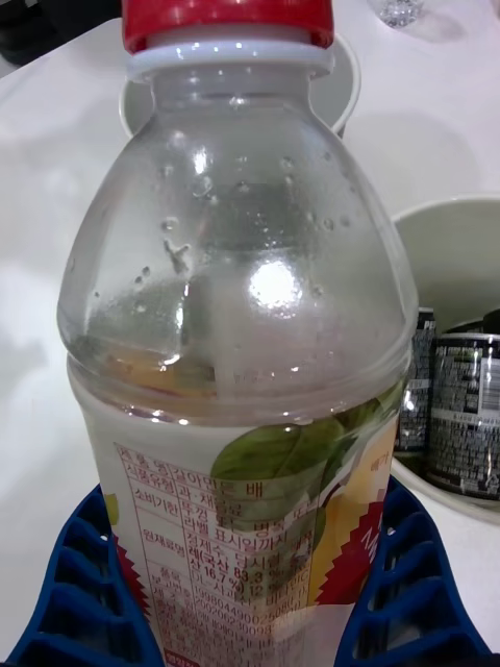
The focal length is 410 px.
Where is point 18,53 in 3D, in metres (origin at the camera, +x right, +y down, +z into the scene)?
(-1.072, -1.334, 1.906)

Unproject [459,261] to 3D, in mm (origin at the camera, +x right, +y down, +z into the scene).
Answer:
(171, -60, 324)

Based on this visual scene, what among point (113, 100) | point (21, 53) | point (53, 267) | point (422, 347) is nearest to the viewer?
point (422, 347)

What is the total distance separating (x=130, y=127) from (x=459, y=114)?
0.507m

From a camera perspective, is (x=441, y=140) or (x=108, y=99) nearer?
(x=441, y=140)

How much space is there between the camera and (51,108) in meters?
0.704

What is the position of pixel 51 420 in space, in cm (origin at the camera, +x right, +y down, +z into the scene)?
(-23.2, 10.0, 48.7)

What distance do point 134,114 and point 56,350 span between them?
0.999 feet

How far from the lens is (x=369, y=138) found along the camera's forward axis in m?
0.599

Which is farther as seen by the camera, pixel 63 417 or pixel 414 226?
pixel 63 417

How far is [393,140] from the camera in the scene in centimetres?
59.2

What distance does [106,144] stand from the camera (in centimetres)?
65.6

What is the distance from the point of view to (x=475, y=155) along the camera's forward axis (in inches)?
22.18

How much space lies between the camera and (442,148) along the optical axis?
0.576m

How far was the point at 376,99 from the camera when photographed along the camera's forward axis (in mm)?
627

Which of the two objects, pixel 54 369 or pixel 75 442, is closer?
pixel 75 442

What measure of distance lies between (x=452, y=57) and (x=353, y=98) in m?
0.471

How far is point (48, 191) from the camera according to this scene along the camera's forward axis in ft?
2.071

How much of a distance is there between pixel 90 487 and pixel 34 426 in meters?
0.105

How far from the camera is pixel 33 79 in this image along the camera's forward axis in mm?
740

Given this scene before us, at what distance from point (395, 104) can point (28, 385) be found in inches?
25.92

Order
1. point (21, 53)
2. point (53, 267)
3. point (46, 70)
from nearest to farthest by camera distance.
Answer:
point (53, 267) → point (46, 70) → point (21, 53)

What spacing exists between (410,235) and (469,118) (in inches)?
17.24
